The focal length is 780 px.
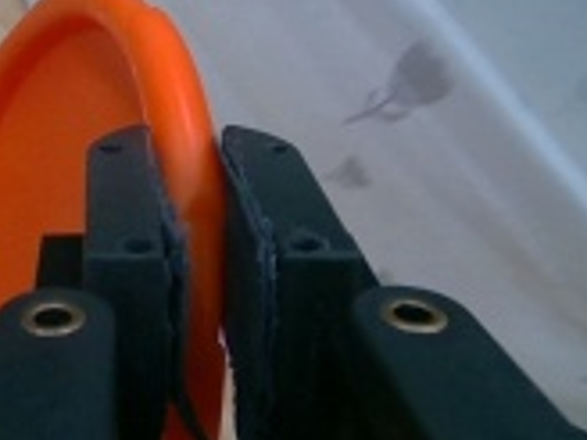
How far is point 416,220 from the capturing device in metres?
0.25

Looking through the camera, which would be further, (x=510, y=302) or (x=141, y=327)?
(x=510, y=302)

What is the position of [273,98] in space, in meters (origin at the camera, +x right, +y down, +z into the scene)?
(-0.008, -0.044, 0.282)

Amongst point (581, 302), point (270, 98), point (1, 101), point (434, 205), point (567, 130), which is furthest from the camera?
point (567, 130)

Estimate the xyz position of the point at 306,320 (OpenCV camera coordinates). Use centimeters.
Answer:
(0.1, 1.0, 8.2)

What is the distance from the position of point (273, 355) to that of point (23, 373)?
0.03 metres

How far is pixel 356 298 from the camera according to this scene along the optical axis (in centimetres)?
7.8

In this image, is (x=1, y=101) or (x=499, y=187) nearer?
(x=1, y=101)

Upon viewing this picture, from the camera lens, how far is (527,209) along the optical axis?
0.23m

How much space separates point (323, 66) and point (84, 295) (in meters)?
0.20

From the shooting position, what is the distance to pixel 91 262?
0.08m

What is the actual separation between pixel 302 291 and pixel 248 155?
1.14 inches

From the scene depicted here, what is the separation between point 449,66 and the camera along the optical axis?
0.23 metres

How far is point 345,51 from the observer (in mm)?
251

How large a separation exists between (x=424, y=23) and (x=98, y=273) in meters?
0.17

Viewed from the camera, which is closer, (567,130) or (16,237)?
(16,237)

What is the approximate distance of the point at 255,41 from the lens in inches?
10.94

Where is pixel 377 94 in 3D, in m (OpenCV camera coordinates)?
(0.025, -0.039, 0.248)

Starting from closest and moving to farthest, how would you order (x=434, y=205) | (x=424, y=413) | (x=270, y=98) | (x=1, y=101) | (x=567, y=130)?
(x=424, y=413), (x=1, y=101), (x=434, y=205), (x=270, y=98), (x=567, y=130)

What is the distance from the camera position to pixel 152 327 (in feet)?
0.26

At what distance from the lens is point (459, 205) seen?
0.24 meters

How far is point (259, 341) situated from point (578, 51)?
0.47m
